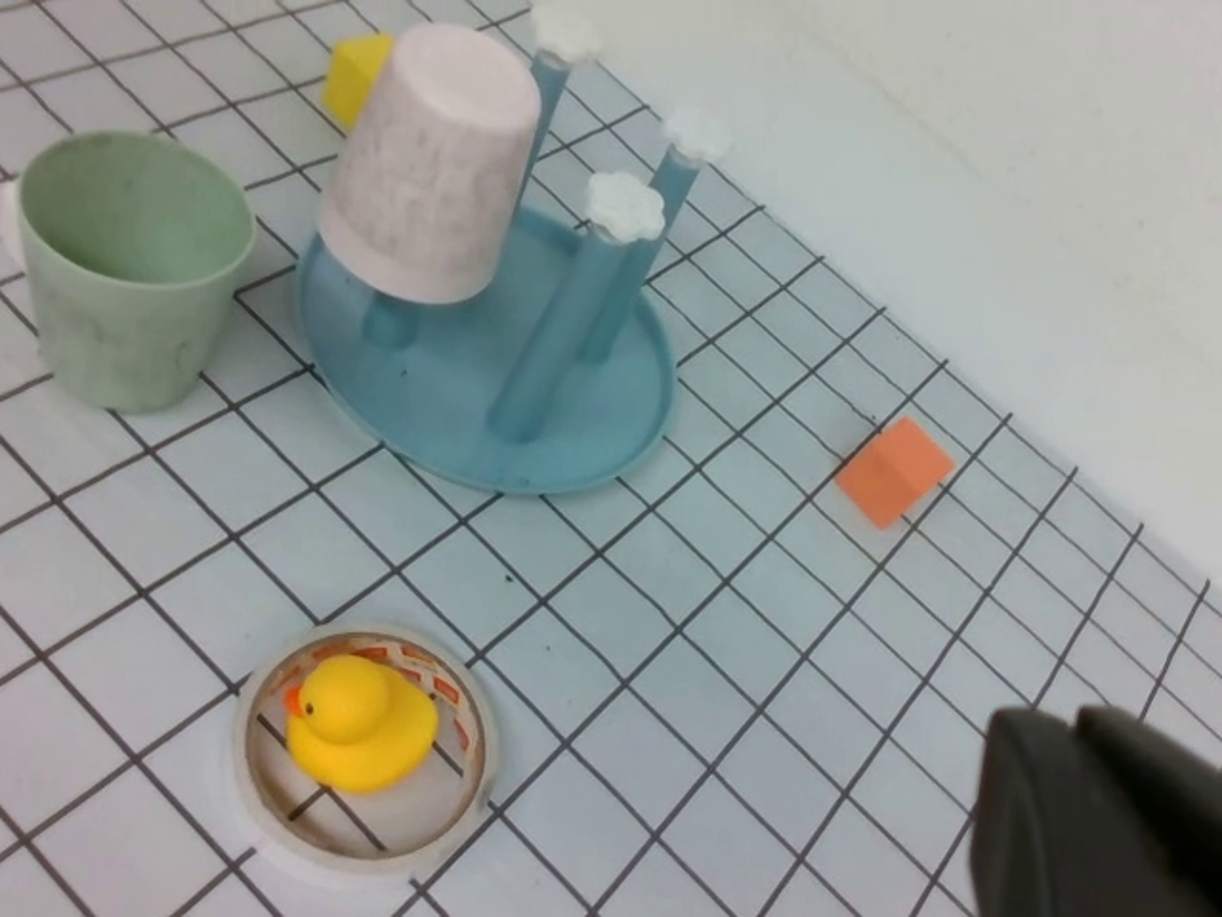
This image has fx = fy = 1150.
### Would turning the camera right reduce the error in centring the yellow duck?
No.

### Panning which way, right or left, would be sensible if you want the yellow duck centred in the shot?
Left.

